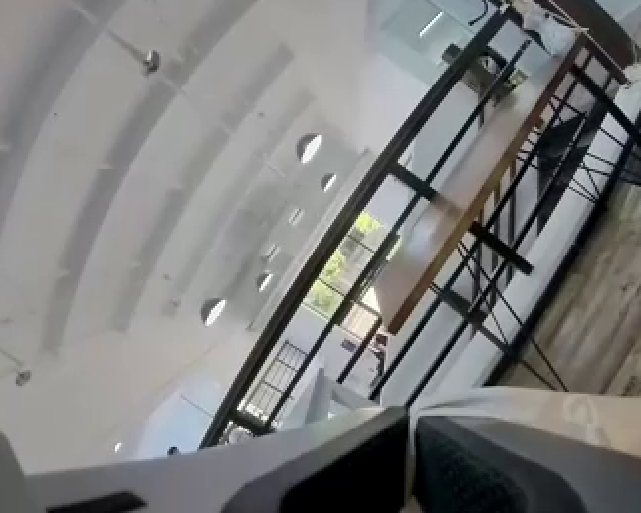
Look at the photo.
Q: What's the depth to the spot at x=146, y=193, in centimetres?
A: 420.8 cm
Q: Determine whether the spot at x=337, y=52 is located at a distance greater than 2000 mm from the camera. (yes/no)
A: yes
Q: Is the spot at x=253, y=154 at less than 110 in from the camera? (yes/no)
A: no
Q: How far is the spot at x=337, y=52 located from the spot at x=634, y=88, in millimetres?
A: 3753 mm
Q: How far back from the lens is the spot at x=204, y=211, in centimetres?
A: 549.4 cm
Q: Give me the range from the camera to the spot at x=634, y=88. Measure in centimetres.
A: 103.2 cm
